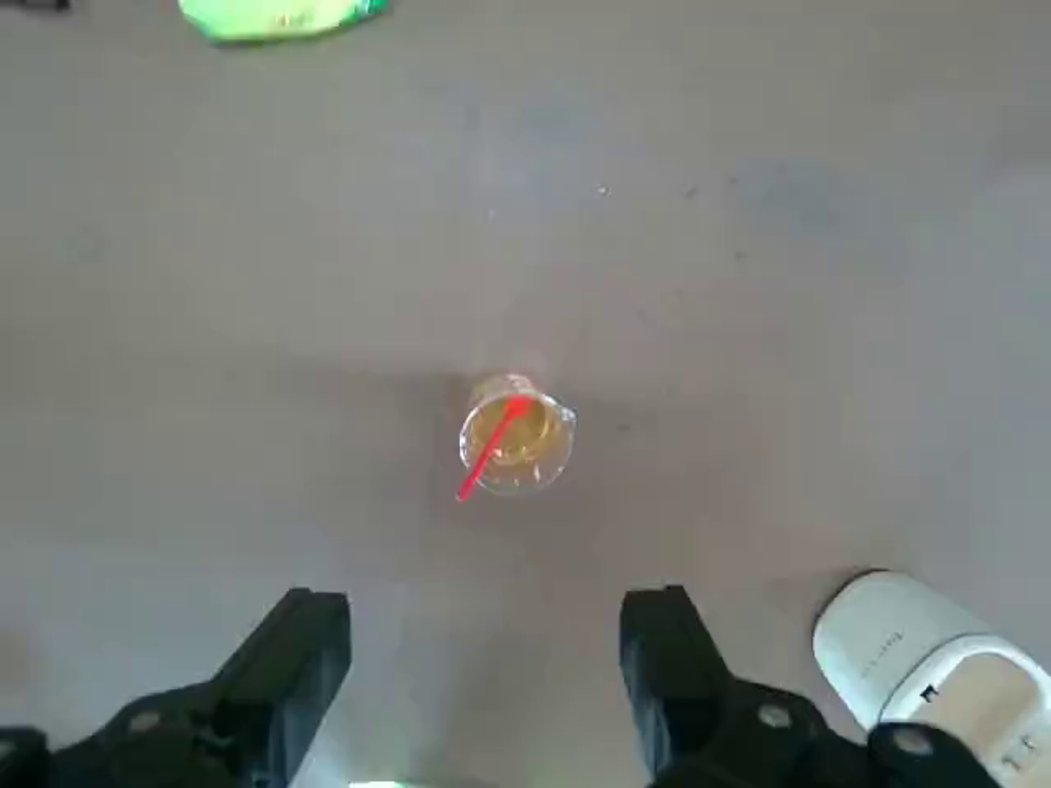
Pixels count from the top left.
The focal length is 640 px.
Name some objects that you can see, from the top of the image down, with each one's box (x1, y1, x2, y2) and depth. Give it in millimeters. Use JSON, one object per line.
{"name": "clear glass cup", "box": [460, 373, 576, 496], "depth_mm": 512}
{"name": "red straw", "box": [457, 396, 532, 502], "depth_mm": 510}

